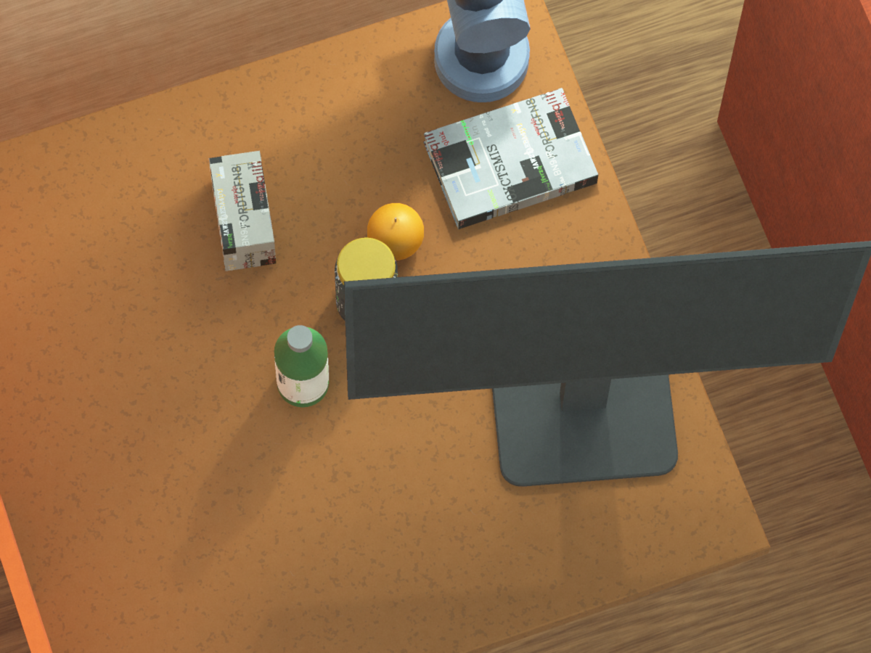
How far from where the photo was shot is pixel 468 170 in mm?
4109

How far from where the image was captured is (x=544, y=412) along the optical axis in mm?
4012

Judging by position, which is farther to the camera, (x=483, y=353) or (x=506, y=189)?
(x=506, y=189)

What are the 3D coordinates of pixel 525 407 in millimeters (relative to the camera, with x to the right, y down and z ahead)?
(112, 100, 4014)

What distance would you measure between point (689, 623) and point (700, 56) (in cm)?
90.6

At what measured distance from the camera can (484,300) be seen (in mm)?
3612

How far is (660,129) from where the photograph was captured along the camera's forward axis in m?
4.965

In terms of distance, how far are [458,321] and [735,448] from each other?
3.960ft

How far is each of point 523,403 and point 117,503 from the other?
51.4 centimetres

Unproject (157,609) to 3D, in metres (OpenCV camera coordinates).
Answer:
(-0.335, 0.342, 3.925)

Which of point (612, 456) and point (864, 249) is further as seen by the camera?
point (612, 456)

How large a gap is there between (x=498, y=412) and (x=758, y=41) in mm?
856

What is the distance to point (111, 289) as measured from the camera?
4073mm

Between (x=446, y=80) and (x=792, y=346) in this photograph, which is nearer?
(x=792, y=346)

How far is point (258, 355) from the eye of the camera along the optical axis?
4.044 m

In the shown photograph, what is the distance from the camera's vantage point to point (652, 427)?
400.6cm

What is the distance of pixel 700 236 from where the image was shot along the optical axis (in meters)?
4.902
